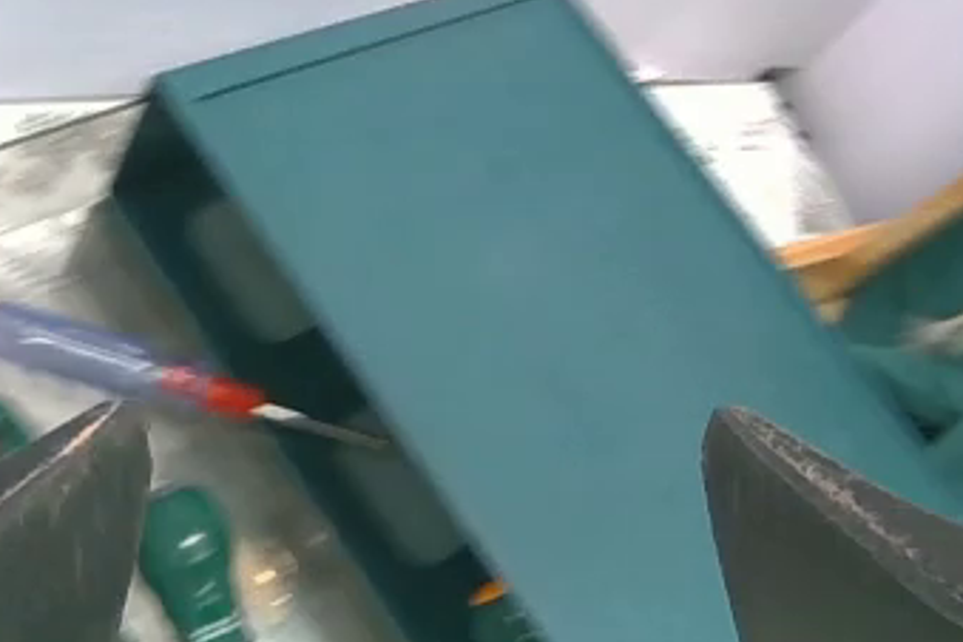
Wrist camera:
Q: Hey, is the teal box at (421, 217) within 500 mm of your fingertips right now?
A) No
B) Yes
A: B
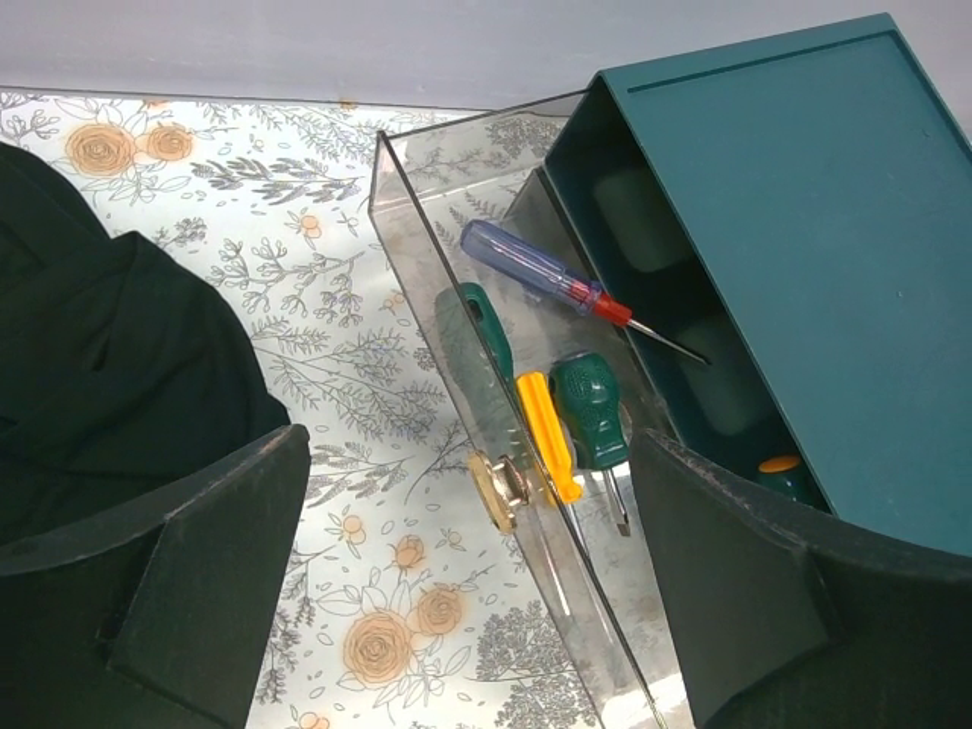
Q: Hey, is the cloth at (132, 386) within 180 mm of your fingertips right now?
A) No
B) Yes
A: A
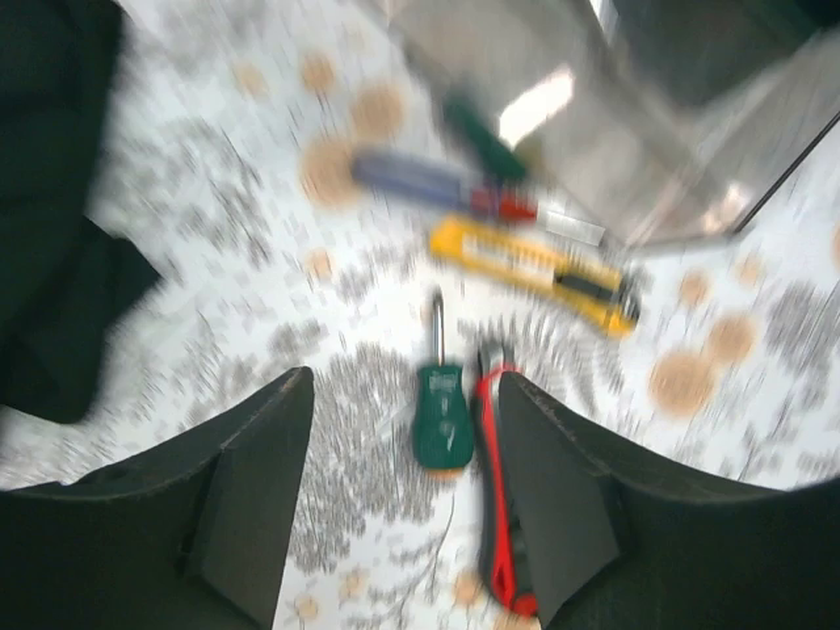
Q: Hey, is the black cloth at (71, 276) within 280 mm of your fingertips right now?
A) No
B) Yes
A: B
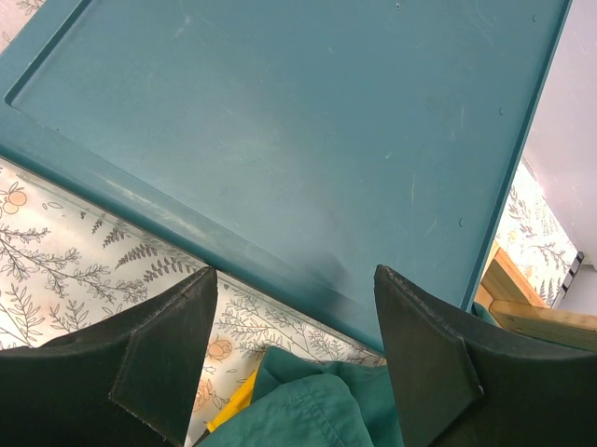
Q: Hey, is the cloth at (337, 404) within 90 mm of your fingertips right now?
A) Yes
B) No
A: B
